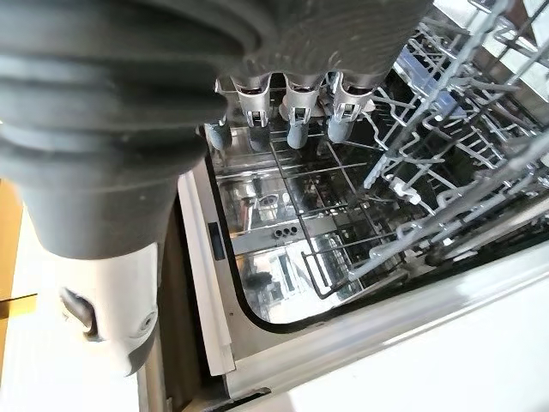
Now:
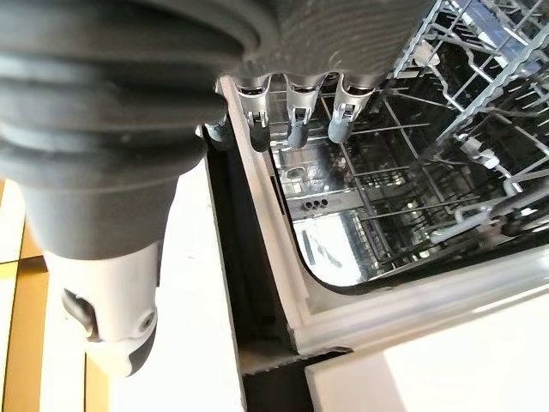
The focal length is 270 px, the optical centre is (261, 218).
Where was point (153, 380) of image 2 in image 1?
out of view
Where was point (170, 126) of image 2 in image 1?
on the gripper
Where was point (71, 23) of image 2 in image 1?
on the gripper
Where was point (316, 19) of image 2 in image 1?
on the gripper
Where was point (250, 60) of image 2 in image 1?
on the gripper
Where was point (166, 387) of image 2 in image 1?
out of view
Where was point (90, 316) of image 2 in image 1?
on the gripper
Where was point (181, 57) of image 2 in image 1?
on the gripper
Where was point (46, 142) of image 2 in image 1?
on the gripper
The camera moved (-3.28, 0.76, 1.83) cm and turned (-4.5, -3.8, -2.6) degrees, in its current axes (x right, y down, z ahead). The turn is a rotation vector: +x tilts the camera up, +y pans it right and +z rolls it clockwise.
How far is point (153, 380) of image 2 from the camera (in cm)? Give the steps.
Same point in image 1: out of view, so can't triangulate
Depth ~ 12.7 cm
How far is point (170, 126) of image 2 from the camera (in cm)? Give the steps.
Same point in image 1: it moves with the camera, so can't triangulate
Depth ~ 5.1 cm
